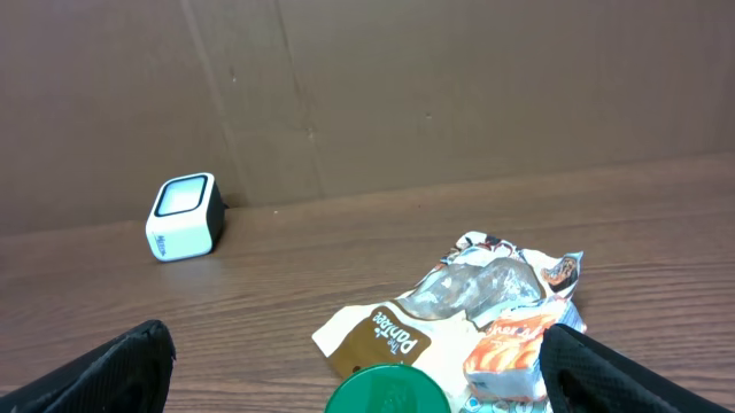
gripper advance to level with the packet near (419, 330) (inches)	6
the packet near (419, 330) left/right of gripper	right
